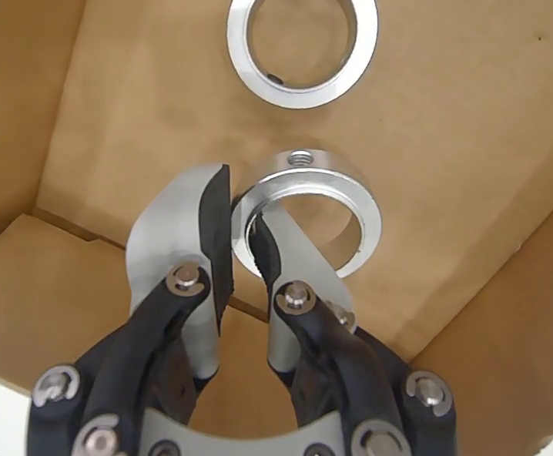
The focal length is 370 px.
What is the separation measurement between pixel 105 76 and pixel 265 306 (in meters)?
0.125

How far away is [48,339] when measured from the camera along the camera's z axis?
0.132 metres

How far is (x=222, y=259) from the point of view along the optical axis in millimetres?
102

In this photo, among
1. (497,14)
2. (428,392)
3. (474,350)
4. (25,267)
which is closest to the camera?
(428,392)

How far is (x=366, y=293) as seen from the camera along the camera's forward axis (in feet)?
0.574

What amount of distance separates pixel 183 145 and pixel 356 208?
77 millimetres

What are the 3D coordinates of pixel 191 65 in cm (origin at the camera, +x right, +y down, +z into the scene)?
(-3.3, -6.3, 13.6)

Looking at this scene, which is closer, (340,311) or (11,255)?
(340,311)

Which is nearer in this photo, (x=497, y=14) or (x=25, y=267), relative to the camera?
(x=497, y=14)

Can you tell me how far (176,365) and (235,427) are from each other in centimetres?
7.4

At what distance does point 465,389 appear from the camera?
16.4 centimetres

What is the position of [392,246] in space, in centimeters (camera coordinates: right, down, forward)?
(5.0, 0.8, 16.4)

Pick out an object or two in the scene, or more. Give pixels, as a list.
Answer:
- silver collar ring [346, 199]

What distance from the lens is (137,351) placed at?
7.1 centimetres

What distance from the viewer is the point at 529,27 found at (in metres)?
0.125

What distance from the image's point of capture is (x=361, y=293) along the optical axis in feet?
0.574

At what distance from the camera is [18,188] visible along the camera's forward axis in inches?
5.93

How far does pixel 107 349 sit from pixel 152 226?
0.096 ft
